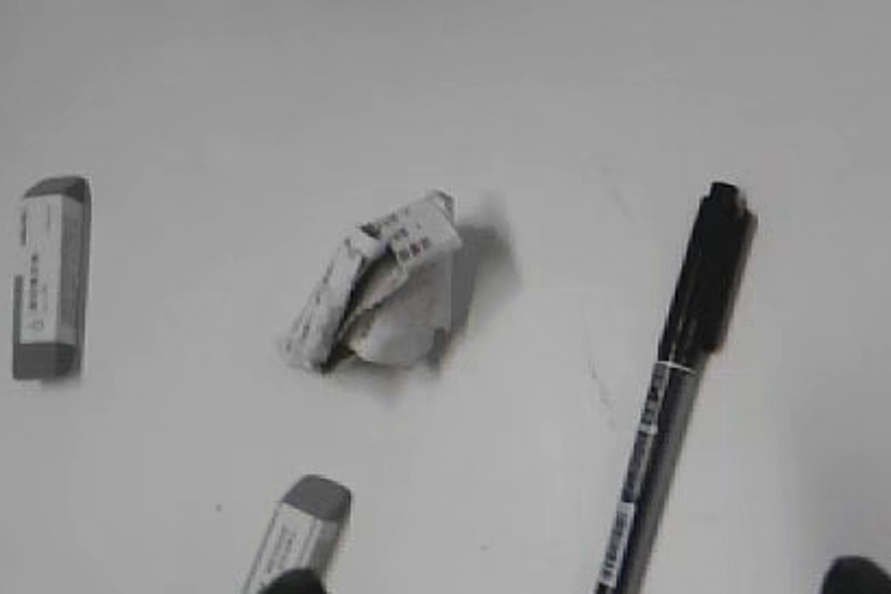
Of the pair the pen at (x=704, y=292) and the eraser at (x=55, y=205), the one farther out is the eraser.
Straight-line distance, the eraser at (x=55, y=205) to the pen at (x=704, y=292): 0.20m.
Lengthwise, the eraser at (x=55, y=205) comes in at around 0.06m.
